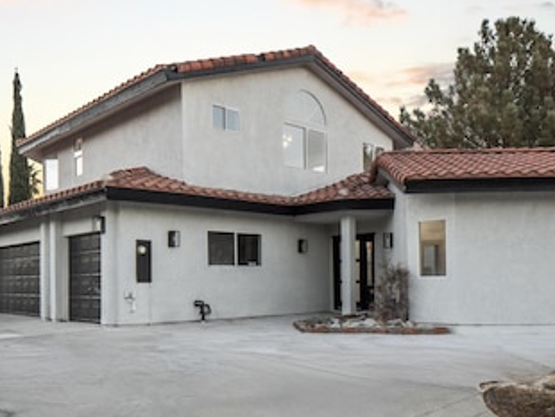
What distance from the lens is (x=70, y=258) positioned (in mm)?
15718

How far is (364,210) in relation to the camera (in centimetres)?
1602

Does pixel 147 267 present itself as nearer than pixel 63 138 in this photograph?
Yes

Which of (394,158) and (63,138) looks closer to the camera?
(394,158)

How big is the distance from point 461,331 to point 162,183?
27.3 ft

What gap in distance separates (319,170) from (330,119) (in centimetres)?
207

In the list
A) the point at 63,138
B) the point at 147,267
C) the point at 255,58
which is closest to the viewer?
the point at 147,267

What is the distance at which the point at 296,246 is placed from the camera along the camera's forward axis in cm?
1782

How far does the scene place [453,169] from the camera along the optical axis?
557 inches

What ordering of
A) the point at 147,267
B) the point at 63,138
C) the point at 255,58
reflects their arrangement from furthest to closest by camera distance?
the point at 63,138 → the point at 255,58 → the point at 147,267

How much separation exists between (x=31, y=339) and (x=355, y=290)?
980 centimetres

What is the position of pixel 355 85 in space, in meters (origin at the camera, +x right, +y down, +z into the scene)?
(2.72, -4.28, 20.66)

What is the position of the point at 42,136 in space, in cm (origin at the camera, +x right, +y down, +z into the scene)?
(-893, -264, 2103)

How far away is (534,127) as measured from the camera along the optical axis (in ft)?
87.0

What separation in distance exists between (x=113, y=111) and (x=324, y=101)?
23.9ft

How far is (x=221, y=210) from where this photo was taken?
15493 millimetres

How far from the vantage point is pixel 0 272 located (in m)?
19.4

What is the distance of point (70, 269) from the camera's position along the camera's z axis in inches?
617

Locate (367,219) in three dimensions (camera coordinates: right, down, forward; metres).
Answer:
(2.74, 0.39, 17.18)

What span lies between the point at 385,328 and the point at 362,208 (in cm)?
451

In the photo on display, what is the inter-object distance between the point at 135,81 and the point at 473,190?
9798 millimetres

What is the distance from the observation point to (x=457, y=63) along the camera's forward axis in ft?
99.8
